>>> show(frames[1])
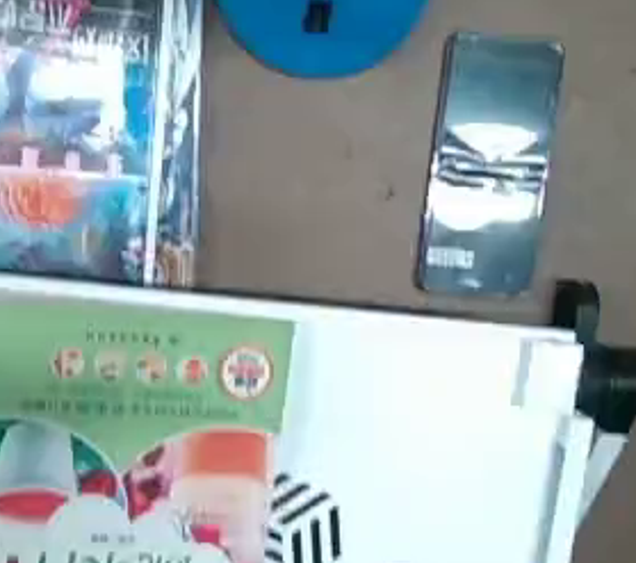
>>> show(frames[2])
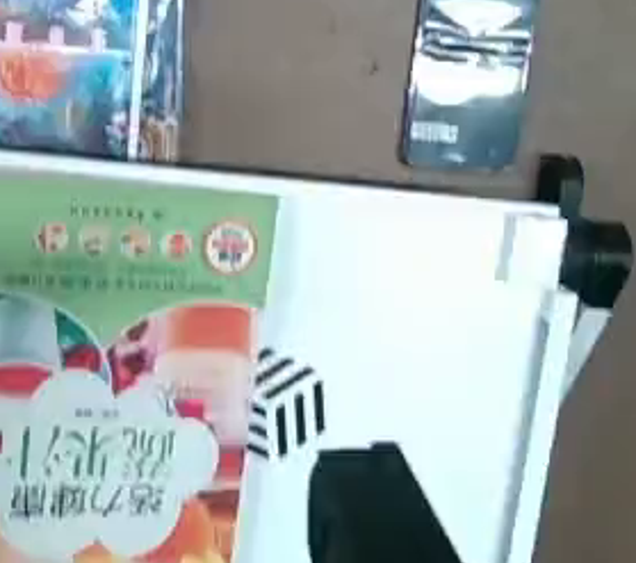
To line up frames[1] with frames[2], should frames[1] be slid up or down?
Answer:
up
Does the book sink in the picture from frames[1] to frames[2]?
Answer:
no
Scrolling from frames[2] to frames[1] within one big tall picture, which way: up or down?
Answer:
up
